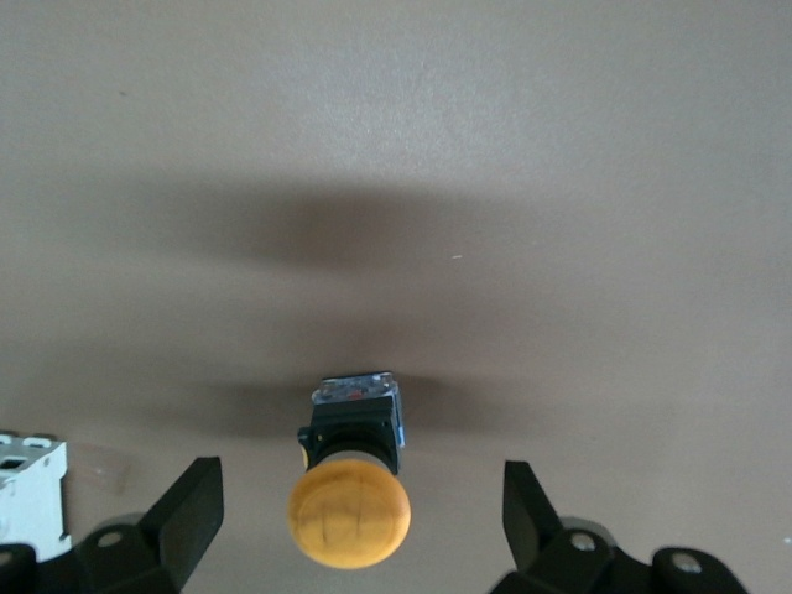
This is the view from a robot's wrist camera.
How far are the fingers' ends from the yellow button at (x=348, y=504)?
Approximately 0.022 metres.

